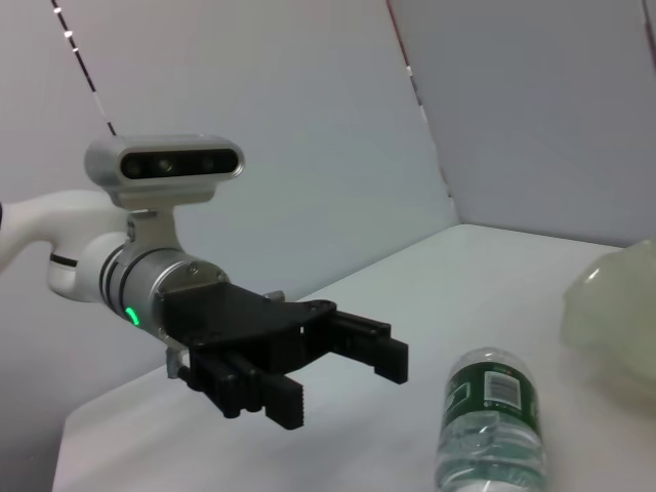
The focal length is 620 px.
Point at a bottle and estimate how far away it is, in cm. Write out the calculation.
Position in the image: (490, 451)
Edges: (443, 420), (538, 420)
Apparent span = 538 - 443 = 95 px
Physical span ≈ 5.4 cm
Distance = focal length · physical span / apparent span = 620 · 5.4 / 95 = 35.2 cm
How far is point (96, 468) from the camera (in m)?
0.61
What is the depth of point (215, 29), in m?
0.79
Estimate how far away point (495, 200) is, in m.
0.82
